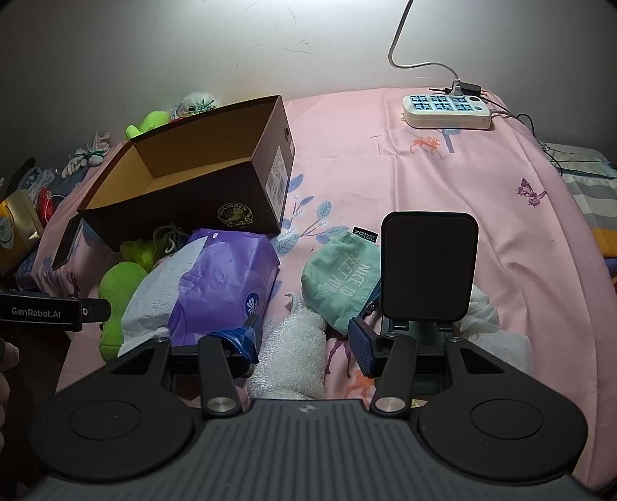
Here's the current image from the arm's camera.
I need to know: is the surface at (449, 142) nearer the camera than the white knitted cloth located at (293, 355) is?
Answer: Nope.
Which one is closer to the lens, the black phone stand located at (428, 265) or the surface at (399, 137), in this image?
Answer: The black phone stand located at (428, 265).
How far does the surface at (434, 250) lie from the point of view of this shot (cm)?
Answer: Roughly 18.5 centimeters from the viewpoint.
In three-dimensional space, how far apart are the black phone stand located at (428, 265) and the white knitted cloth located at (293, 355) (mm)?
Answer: I get 119 millimeters.
